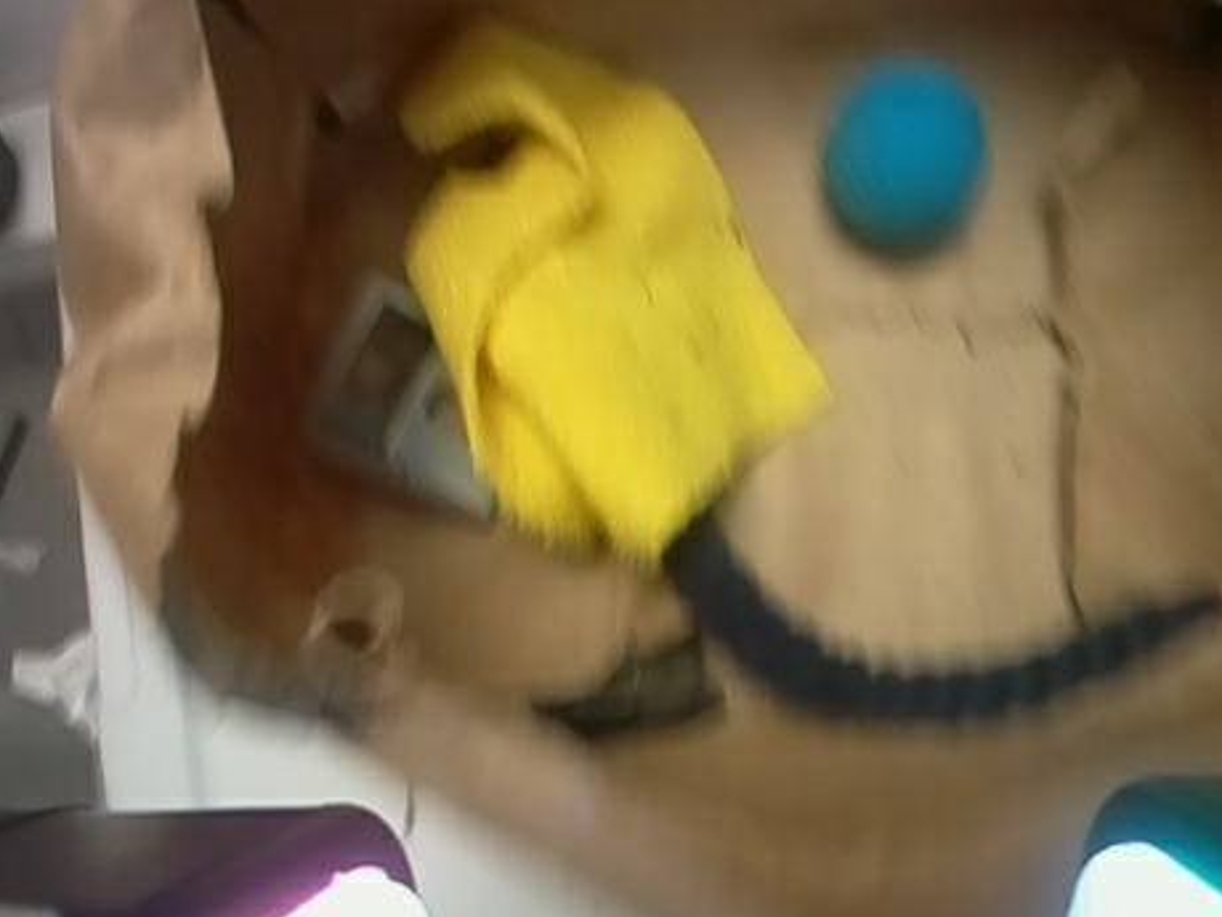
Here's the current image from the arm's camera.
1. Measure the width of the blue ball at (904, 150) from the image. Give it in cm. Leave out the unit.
4.3
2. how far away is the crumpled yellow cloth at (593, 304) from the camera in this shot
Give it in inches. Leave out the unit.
8.4
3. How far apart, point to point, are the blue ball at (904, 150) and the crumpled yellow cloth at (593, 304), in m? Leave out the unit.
0.089
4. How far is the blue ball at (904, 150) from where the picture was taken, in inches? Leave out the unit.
8.7
